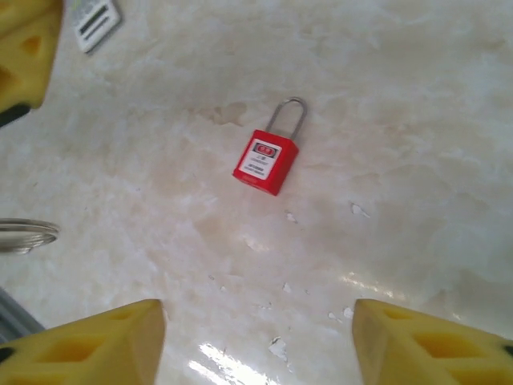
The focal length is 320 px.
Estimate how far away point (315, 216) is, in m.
0.245
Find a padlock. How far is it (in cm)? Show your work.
Pixel: (269, 154)
Endpoints: (254, 131), (297, 152)
Apparent size = √((297 - 254)² + (152 - 131)²) = 48 px
True size ≈ 4.1 cm
Depth = focal length × true size / apparent size = 320 × 4.1 / 48 = 27.3 cm
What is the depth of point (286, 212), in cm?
25.6
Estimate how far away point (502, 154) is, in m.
0.202
